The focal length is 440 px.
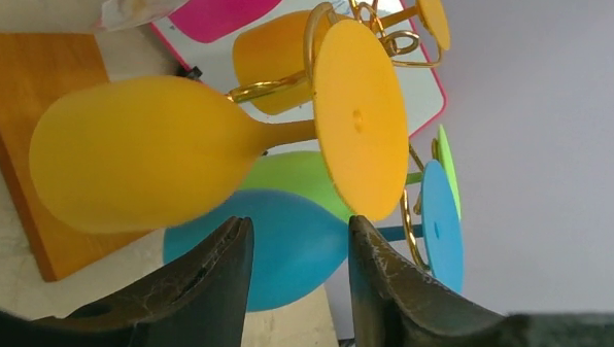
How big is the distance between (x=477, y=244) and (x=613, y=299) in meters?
0.218

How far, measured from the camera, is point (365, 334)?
0.096m

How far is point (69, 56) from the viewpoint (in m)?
0.422

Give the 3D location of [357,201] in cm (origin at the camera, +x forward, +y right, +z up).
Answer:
(14.7, 1.7, -0.9)

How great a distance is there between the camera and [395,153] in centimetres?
17.4

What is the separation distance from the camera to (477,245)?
75.4cm

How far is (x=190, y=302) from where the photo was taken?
0.257ft

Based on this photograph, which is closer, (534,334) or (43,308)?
(534,334)

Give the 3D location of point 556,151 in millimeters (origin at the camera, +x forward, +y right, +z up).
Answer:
(672, 390, 34)

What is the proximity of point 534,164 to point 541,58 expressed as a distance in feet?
0.544

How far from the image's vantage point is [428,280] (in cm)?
9.0

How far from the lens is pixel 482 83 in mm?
693

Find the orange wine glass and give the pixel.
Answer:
(137,151)

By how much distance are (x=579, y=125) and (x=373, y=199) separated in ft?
2.088

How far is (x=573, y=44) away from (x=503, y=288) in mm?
410

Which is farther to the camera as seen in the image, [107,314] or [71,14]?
[71,14]

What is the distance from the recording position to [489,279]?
758mm

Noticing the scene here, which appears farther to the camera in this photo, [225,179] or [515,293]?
[515,293]
